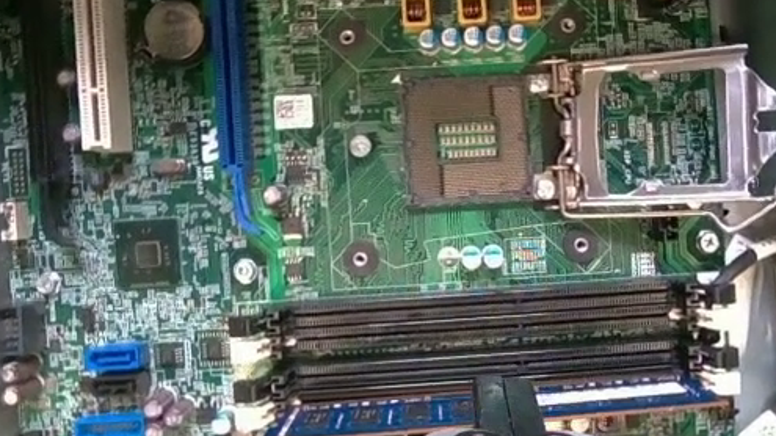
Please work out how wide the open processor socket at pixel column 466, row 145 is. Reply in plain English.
Approximately 4.0 cm.

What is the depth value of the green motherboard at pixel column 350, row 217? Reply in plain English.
Its depth is about 21.0 cm.

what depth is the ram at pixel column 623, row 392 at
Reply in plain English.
It's about 19.3 cm away.

